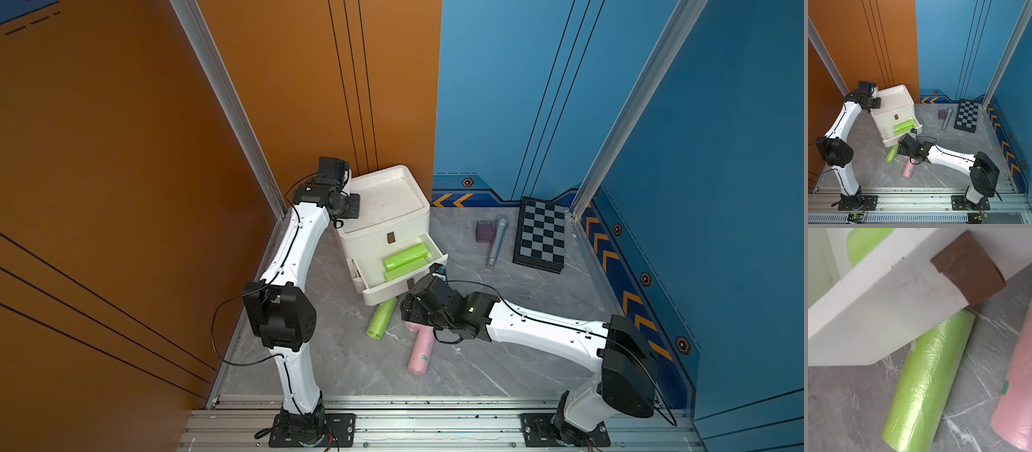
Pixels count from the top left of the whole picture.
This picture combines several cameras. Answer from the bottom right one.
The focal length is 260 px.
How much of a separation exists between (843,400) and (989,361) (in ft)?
0.680

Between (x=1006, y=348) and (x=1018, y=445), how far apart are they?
8.4 cm

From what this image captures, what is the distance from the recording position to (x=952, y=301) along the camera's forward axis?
0.521 ft

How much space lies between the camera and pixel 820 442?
0.368 m

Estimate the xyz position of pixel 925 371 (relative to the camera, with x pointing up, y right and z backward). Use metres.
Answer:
(-0.025, 0.006, -0.224)

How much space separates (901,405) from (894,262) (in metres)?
0.148

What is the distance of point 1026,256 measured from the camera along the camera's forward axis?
14.1 cm

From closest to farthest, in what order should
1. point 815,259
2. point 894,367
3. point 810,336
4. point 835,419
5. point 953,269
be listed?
point 953,269
point 810,336
point 815,259
point 894,367
point 835,419

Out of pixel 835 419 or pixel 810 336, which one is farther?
pixel 835 419

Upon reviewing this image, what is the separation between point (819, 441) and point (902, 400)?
0.198m

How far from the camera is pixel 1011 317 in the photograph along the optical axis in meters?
0.224

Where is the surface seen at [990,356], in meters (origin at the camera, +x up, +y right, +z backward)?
(-0.014, 0.066, -0.232)

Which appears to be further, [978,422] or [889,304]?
[978,422]

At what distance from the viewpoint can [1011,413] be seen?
0.171 m

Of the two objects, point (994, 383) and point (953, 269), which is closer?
point (953, 269)

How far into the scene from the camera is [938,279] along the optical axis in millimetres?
132

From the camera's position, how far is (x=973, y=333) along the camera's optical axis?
24.6cm

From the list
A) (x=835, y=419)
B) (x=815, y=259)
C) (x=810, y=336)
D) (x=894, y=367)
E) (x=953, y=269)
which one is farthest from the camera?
(x=835, y=419)

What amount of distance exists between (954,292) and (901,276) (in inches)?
1.65

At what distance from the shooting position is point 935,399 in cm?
22.8

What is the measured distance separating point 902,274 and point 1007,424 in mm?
120

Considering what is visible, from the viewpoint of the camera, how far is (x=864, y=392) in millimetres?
327

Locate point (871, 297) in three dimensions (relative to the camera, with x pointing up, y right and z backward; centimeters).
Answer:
(1.8, -2.2, -12.6)
